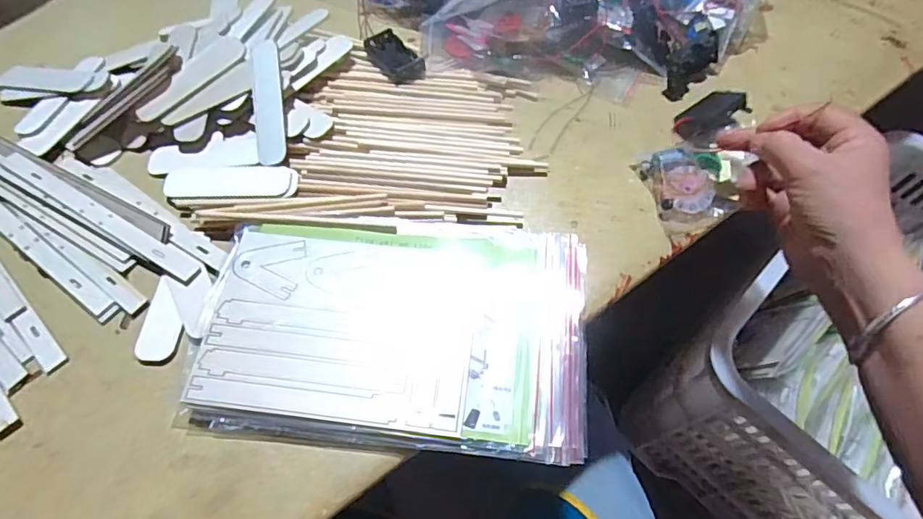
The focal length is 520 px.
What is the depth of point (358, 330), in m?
0.356
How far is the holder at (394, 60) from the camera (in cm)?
48.4
